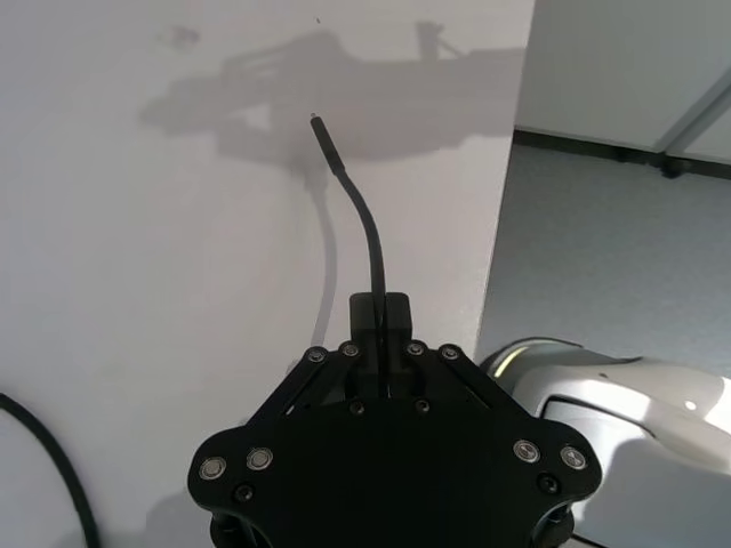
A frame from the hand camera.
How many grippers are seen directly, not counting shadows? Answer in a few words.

Just one gripper.

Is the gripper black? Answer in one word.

Yes

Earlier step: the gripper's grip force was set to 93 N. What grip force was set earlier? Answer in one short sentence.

The grip force was set to 93 N.

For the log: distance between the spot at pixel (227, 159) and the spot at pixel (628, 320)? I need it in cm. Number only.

112.6

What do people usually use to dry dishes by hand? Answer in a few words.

A dish towel.

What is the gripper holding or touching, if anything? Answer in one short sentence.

It is holding a thin, black, cable-like object.

